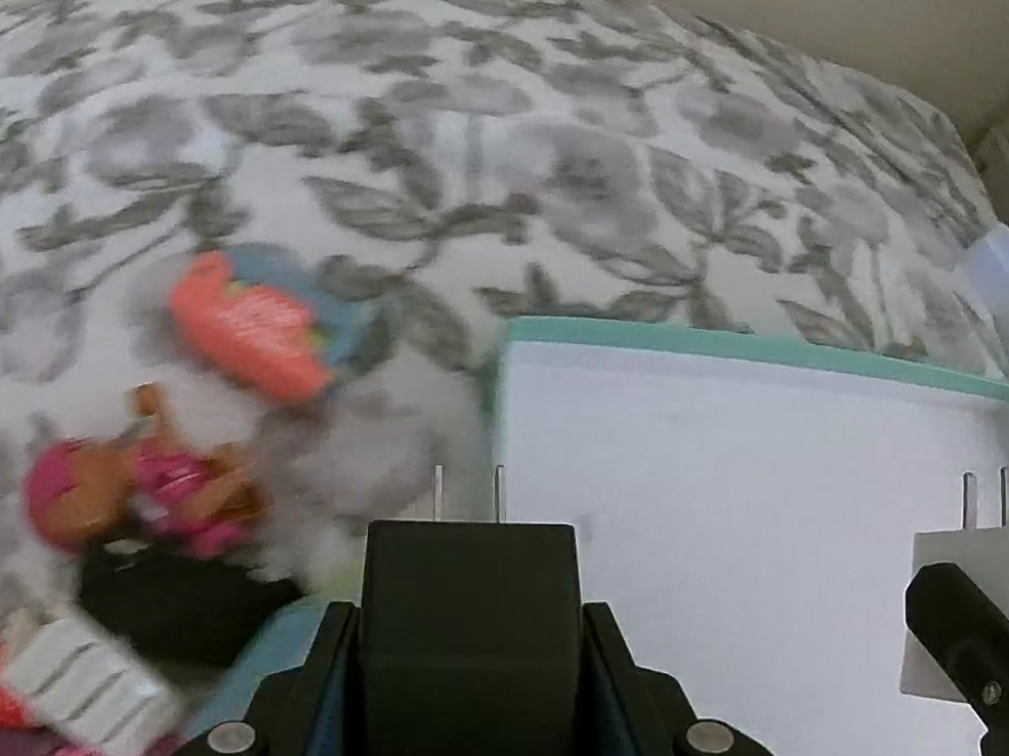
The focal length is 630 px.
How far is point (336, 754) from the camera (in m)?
0.089
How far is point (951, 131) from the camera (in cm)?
34.2
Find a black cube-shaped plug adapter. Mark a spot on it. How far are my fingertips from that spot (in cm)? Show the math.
Where the fingertips would meet: at (462, 624), depth ~ 13.1 cm
Black cube-shaped plug adapter: at (467, 710), depth ~ 9.6 cm
Forward = object depth - fingertip depth = 9.6 - 13.1 = -3.5 cm
Right of the fingertips ~ 0.1 cm
Down from the fingertips ~ 0.5 cm
Straight-line distance = sqrt(forward**2 + right**2 + down**2) = sqrt((-3.5)**2 + 0.1**2 + 0.5**2) = 3.5 cm
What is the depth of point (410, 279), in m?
0.234
